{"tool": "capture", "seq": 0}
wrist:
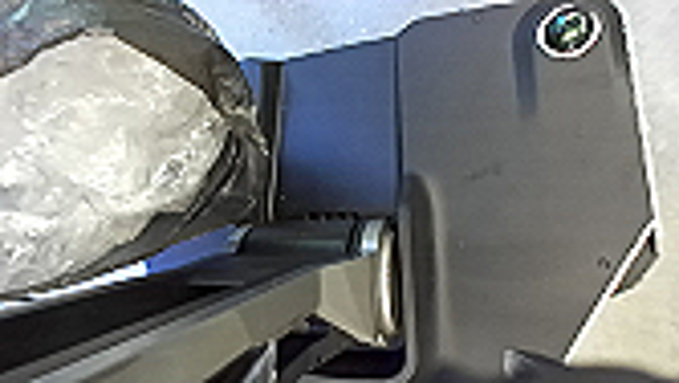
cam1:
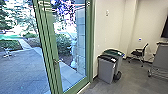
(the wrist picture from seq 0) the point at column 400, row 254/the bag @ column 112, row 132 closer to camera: The bag @ column 112, row 132
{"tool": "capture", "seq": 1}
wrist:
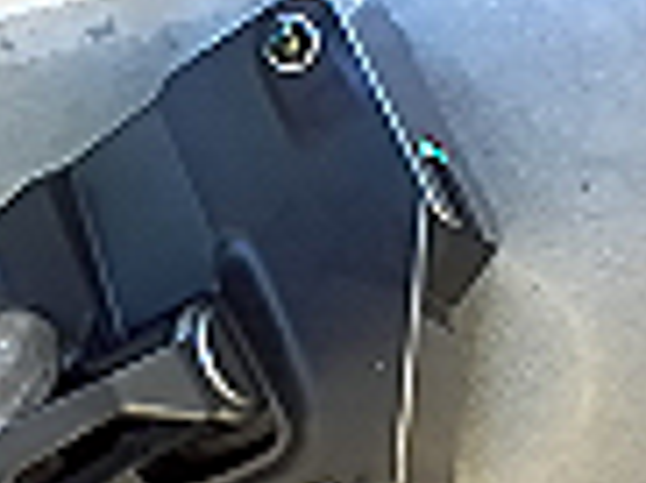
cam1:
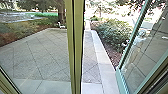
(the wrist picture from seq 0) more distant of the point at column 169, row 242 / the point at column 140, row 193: The point at column 169, row 242
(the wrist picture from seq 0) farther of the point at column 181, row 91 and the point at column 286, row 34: The point at column 286, row 34
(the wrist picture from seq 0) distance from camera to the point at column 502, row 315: 36.1 cm
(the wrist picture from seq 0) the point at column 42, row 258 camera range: 24.0 cm
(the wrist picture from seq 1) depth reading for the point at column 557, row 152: 78.1 cm
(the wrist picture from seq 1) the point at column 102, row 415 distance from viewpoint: 48.0 cm
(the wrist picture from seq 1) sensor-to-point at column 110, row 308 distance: 74.4 cm
